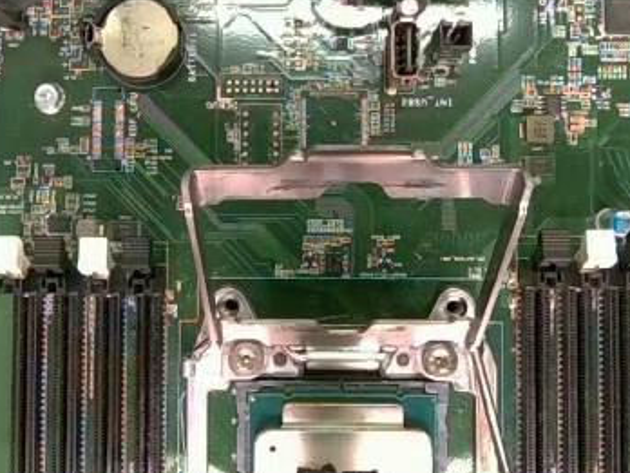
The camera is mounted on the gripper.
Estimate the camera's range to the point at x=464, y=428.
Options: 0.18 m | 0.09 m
0.18 m

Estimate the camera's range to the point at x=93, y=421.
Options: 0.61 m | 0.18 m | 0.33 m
0.18 m

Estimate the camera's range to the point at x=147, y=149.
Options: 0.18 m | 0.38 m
0.18 m

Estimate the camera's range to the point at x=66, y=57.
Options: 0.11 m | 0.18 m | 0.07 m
0.18 m

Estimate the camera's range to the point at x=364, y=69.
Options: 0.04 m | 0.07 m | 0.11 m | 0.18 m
0.18 m

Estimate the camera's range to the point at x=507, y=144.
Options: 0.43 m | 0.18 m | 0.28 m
0.18 m

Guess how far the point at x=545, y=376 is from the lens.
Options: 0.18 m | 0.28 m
0.18 m

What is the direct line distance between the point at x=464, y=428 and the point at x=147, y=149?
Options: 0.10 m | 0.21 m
0.10 m

